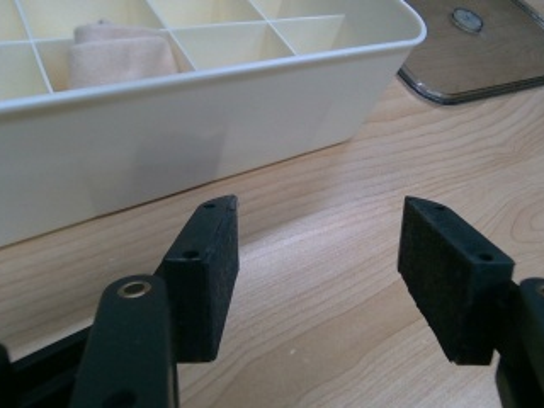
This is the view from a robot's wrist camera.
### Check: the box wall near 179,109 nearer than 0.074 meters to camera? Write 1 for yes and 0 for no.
0

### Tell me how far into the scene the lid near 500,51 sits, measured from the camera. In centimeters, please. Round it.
around 37 centimeters

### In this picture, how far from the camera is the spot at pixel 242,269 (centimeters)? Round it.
around 17 centimeters

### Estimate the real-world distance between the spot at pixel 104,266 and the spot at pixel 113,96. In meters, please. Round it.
around 0.08 meters

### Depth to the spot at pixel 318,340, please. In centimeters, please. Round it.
around 16 centimeters

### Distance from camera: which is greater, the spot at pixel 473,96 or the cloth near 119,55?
the spot at pixel 473,96

